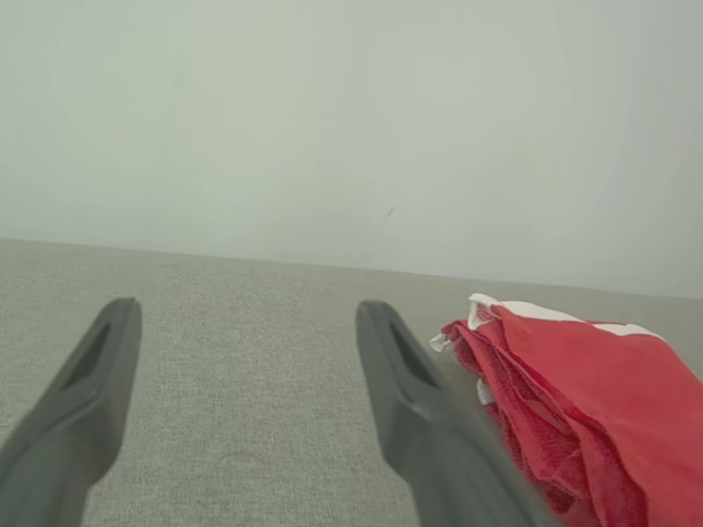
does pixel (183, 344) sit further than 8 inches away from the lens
yes
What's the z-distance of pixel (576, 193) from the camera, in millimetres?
roughly 752 millimetres
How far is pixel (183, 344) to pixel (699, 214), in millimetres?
roughly 752 millimetres
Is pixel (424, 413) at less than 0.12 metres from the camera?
yes
